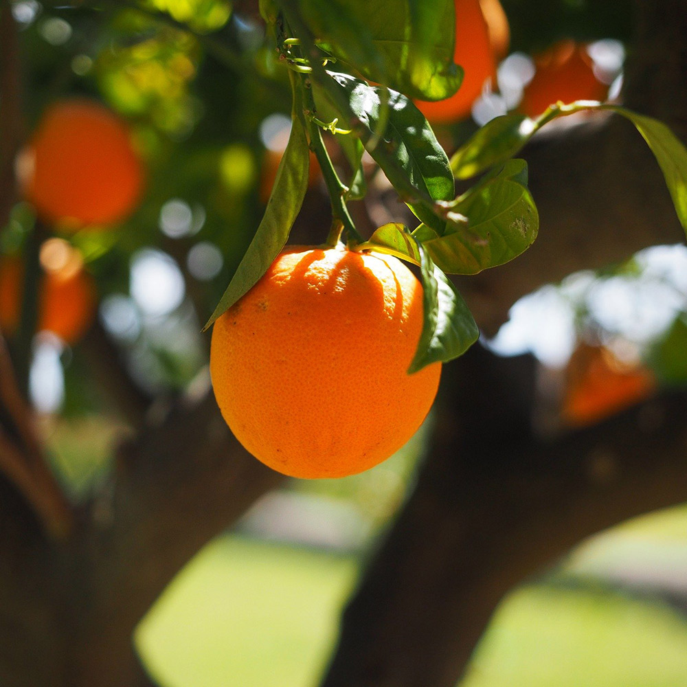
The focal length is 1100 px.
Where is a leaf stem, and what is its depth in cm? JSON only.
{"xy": [327, 170], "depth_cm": 34.8}
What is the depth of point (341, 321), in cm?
33.5
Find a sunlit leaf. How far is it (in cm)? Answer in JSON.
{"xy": [403, 148], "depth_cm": 31.6}
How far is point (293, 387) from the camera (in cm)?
33.4
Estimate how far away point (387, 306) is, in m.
0.34
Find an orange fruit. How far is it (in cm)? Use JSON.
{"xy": [323, 361], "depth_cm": 33.3}
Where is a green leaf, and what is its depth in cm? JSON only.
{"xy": [273, 220], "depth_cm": 33.2}
